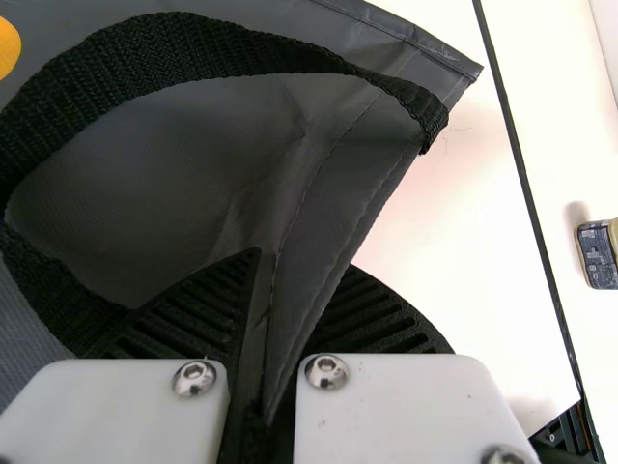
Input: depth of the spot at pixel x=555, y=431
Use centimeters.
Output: The depth is 45.0 centimeters.
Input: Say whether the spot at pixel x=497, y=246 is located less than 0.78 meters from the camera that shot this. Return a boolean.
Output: true
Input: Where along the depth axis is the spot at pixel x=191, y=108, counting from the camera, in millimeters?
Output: About 205 millimeters.
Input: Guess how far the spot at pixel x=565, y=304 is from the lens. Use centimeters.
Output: Its depth is about 49.5 centimeters.
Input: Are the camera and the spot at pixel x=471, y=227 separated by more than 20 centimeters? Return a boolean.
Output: true
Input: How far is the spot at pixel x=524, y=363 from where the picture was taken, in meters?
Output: Roughly 0.442 meters.
